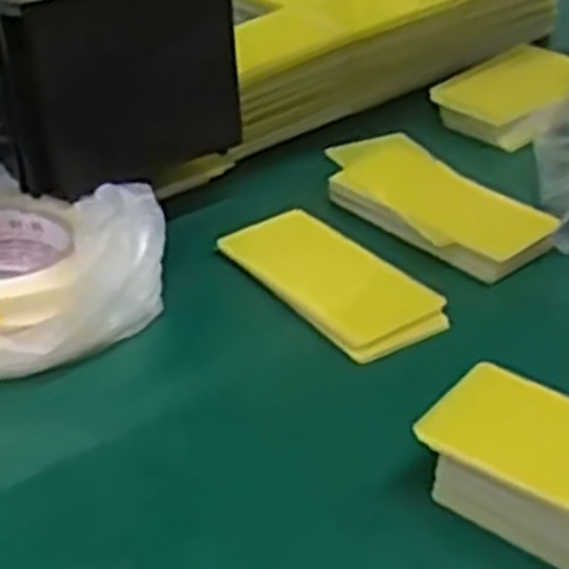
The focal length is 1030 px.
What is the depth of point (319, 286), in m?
0.627
